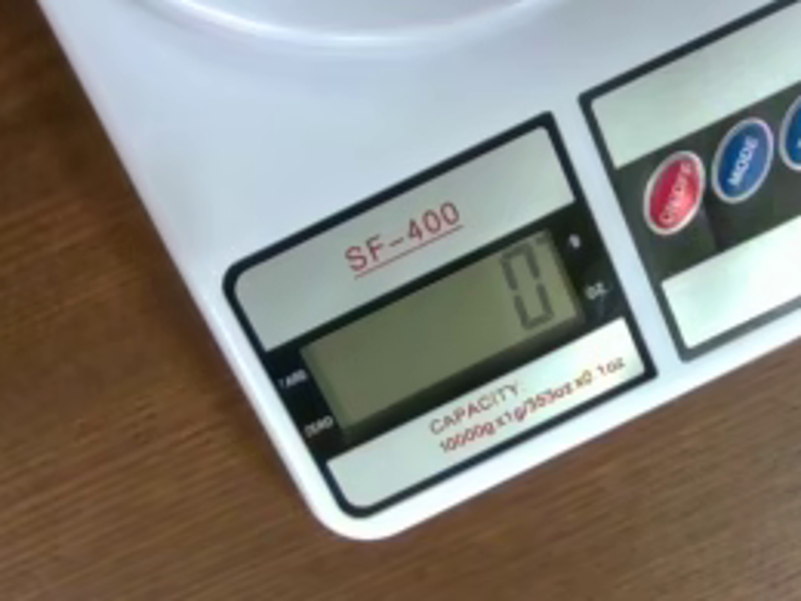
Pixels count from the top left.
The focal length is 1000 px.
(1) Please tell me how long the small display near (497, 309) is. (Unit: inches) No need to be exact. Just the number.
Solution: 2
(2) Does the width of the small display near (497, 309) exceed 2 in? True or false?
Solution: False
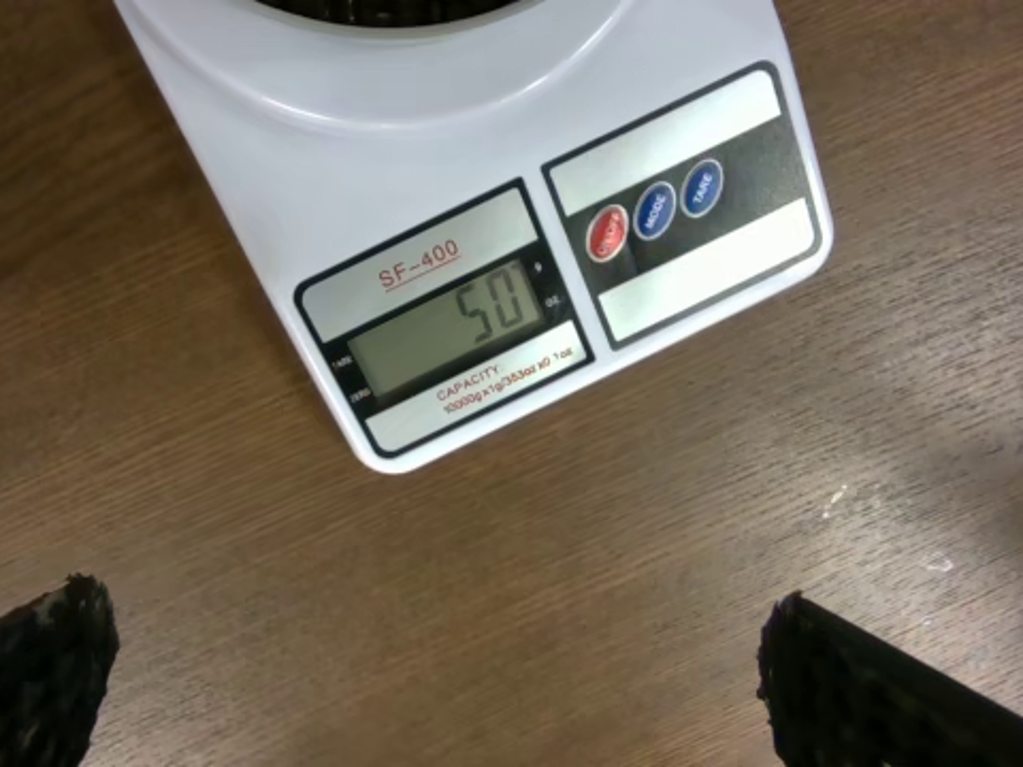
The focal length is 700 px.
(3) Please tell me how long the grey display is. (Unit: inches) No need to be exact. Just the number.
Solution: 2
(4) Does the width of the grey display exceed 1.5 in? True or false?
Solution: False
